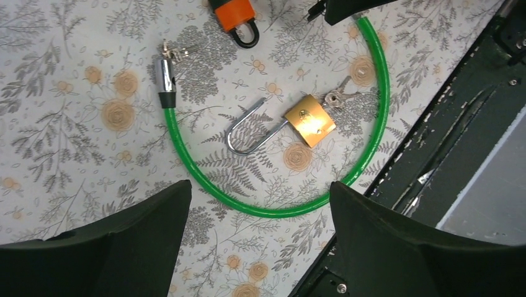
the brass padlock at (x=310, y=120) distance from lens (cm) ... 34.6
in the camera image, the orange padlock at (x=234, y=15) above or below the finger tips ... above
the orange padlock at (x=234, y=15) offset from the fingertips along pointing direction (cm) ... 24.3
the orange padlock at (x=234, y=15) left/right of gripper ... left
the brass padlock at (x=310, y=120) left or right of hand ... right
